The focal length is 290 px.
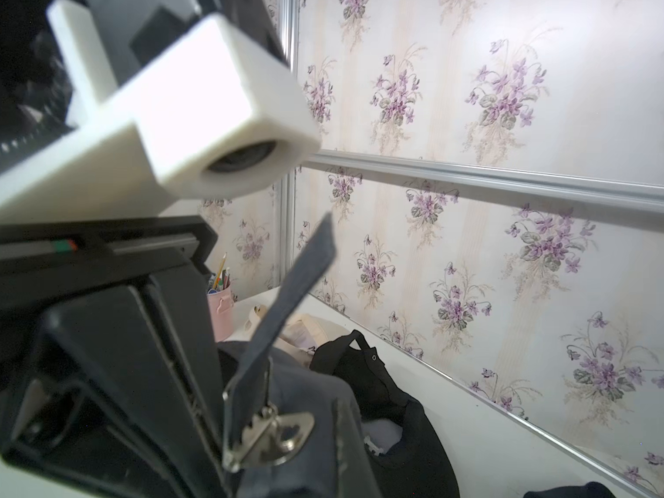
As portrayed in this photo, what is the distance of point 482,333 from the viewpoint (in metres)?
0.59

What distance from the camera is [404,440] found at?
0.44m

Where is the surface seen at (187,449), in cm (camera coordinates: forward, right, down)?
(8.0, -4.0, 5.2)

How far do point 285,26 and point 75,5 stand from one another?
2.721 ft

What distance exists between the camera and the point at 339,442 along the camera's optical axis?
7.4 centimetres

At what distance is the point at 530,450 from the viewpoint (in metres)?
0.48

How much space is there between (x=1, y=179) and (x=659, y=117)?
24.09 inches

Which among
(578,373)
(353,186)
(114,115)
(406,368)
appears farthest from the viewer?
(353,186)

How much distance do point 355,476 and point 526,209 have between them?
0.56 meters

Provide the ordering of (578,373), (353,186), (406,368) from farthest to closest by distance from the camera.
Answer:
(353,186) > (406,368) > (578,373)

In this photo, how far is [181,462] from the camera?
7.9cm

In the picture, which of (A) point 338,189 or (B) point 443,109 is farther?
(A) point 338,189

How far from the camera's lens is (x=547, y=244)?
0.50 meters

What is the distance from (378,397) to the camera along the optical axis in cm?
50.0

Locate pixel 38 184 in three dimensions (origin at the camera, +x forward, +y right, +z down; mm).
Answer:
(66, -68, -14)

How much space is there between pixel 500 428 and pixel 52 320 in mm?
628

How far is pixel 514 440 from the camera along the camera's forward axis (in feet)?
1.62

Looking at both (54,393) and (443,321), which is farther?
(443,321)

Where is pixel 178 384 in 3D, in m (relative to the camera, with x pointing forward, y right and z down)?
(0.085, -0.045, 0.037)

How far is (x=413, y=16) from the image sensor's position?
1.848ft

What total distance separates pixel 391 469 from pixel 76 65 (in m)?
0.47

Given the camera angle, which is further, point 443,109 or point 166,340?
point 443,109

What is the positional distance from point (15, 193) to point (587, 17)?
623mm
